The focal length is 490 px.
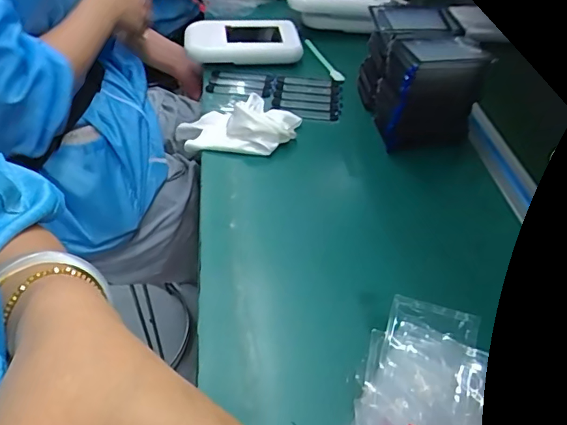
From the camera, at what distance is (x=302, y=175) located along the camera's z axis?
0.518 metres

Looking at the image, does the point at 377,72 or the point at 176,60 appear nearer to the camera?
the point at 377,72

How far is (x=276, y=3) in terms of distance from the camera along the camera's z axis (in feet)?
2.573

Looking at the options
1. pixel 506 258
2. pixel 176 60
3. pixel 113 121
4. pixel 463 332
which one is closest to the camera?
pixel 463 332

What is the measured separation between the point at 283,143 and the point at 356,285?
169 mm

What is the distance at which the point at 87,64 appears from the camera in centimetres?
77.9

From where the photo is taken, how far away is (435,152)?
52.5 cm

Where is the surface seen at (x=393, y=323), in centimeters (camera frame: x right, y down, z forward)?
(7.5, 7.6, 33.2)

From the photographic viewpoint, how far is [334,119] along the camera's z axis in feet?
1.904

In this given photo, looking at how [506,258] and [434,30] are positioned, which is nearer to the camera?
[506,258]

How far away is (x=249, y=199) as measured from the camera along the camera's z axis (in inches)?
18.61

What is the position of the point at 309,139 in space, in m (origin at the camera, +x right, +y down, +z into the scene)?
(0.029, -0.082, 0.546)

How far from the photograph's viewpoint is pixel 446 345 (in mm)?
329

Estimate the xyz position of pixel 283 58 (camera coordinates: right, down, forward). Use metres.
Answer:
(0.000, -0.206, 0.651)

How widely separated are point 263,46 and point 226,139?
0.621ft

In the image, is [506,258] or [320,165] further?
[320,165]

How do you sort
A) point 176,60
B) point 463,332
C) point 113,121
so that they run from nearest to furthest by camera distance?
point 463,332
point 113,121
point 176,60

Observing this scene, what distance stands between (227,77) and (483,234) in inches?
14.44

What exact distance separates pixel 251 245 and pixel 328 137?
0.573ft

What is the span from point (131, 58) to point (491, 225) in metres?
0.595

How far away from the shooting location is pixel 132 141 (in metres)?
0.735

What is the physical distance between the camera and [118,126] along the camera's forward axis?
0.717 meters

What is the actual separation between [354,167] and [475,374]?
0.893 feet
